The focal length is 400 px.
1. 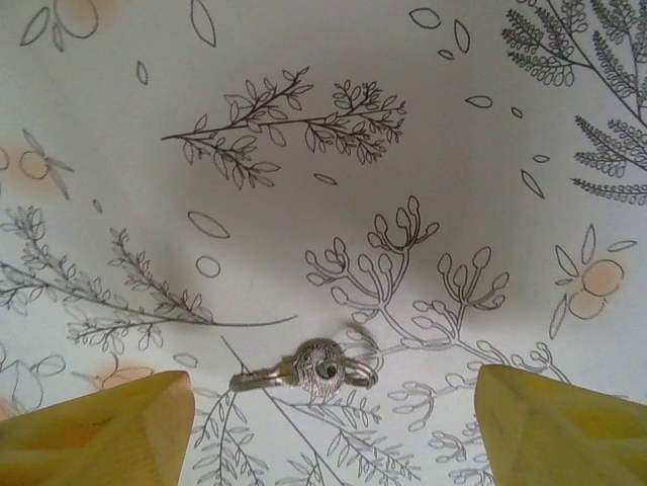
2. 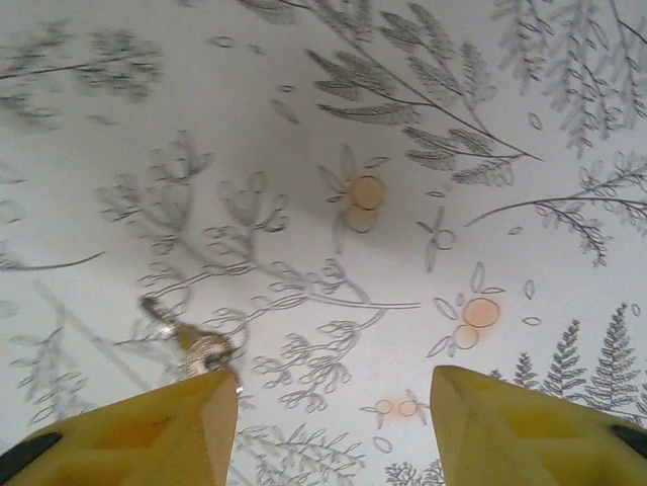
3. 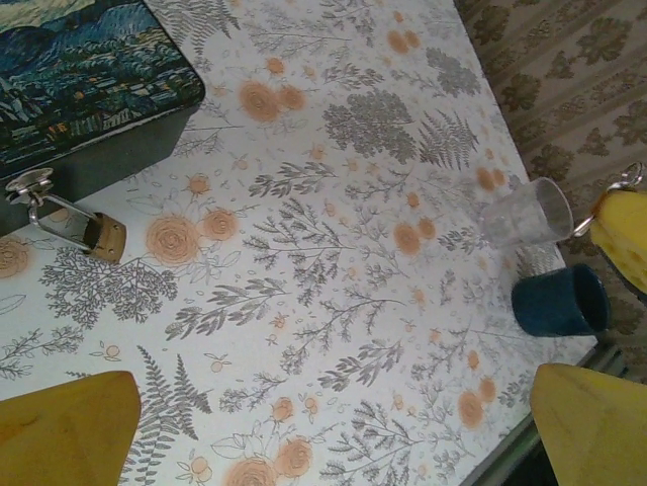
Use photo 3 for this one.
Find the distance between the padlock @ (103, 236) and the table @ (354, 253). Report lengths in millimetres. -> 231 millimetres
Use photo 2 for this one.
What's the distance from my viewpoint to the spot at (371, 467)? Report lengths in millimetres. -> 147 millimetres
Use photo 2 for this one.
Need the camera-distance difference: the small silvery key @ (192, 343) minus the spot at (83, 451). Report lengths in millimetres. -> 66 millimetres
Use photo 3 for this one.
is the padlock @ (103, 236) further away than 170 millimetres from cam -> yes
